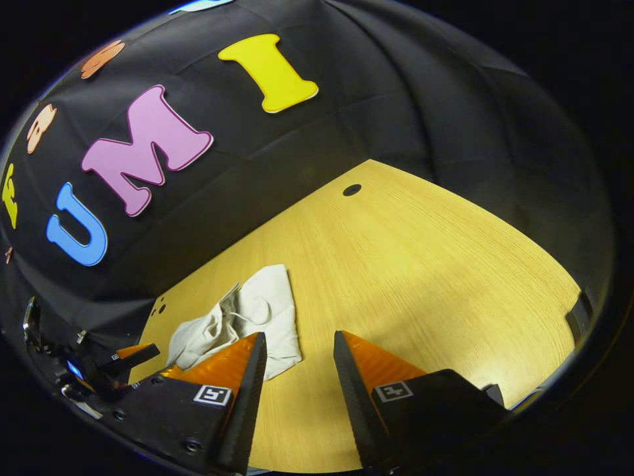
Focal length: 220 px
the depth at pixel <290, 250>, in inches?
17.7 inches
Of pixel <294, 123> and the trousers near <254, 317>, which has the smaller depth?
the trousers near <254, 317>
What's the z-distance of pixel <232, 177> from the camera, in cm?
51.8 centimetres
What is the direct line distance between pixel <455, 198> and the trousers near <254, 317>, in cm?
41.6 centimetres
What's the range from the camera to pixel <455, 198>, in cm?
31.2 centimetres
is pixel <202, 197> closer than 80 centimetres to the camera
yep
